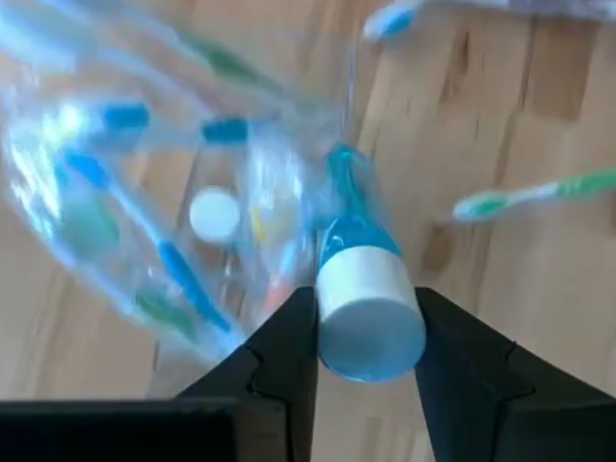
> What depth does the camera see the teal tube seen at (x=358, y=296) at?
I'd say 8.7 cm.
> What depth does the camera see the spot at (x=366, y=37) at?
I'd say 29.6 cm.
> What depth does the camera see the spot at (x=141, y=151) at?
I'd say 29.8 cm.
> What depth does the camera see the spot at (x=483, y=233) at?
I'd say 27.5 cm.
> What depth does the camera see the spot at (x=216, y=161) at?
I'd say 29.2 cm.
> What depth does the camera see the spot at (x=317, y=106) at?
I'd say 29.3 cm.
